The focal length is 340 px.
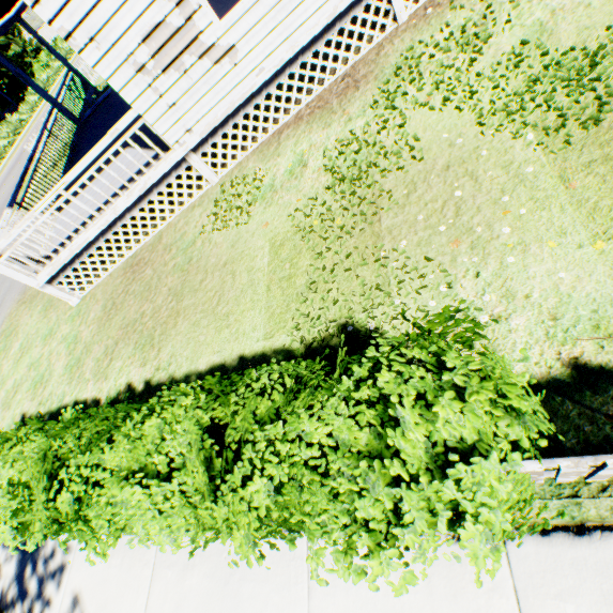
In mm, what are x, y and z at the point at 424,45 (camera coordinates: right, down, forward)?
(2076, -4563, 6150)

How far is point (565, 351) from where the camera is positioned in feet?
9.74

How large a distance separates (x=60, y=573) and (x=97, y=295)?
19.5 ft

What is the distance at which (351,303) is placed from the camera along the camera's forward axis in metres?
4.49

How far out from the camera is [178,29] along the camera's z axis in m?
6.11

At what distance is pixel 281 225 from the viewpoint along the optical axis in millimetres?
6075

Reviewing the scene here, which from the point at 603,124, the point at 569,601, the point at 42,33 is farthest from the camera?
the point at 42,33

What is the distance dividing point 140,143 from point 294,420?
9.85m

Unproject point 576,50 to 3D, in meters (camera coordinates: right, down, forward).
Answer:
(3.45, -3.26, 4.41)

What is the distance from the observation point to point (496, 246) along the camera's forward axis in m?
3.77

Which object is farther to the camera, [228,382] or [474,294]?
[474,294]

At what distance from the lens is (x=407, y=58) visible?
6.27 metres

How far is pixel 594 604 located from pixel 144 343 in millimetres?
6912

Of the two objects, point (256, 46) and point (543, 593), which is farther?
point (256, 46)

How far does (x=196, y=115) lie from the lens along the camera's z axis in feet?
23.2

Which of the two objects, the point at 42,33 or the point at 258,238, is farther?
the point at 42,33

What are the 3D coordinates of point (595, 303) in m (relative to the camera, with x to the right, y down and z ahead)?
(2.62, -0.02, 3.02)

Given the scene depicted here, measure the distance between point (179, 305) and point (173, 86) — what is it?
13.4 feet

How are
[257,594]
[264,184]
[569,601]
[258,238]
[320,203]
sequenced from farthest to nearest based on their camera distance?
[264,184] → [258,238] → [320,203] → [257,594] → [569,601]

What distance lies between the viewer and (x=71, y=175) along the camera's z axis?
7.26 metres

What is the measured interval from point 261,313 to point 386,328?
6.87ft

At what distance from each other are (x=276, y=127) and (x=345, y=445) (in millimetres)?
7543

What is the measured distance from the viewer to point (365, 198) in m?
5.22
